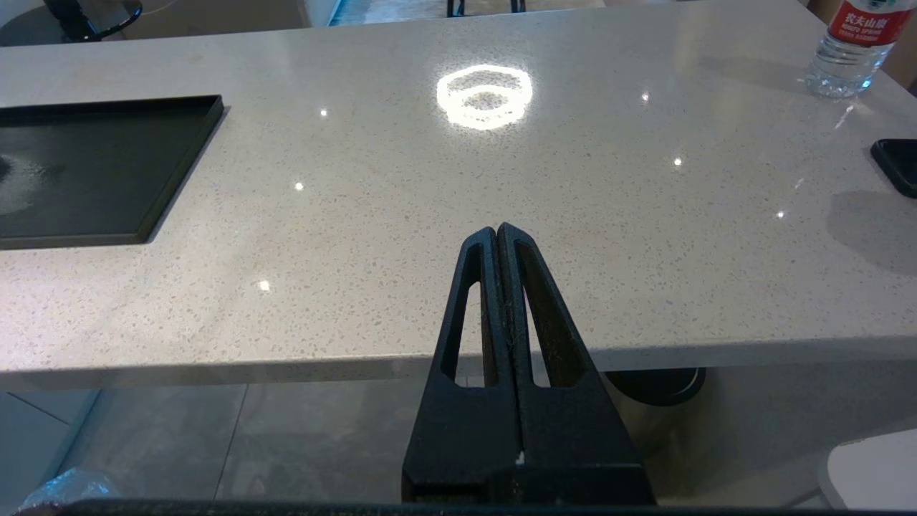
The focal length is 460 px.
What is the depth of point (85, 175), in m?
0.494
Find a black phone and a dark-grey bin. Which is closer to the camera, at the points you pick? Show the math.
Black phone: at (896, 164), depth ≈ 42.5 cm
Dark-grey bin: at (656, 384), depth ≈ 85.4 cm
Depths: 42.5 < 85.4
Answer: black phone
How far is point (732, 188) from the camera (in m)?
0.431
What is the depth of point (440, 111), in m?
0.540
